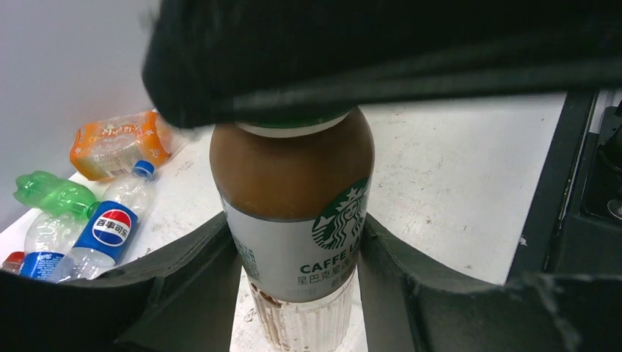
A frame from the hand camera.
whats closer to the camera the Pepsi bottle at (94, 256) or the green bottle at (50, 193) the Pepsi bottle
Give me the width of the blue label at (111, 226), please. Measure in mm. 54mm
I'd like to know the distance between the blue label at (111, 226) and the green bottle at (50, 193). Measure in mm. 152mm
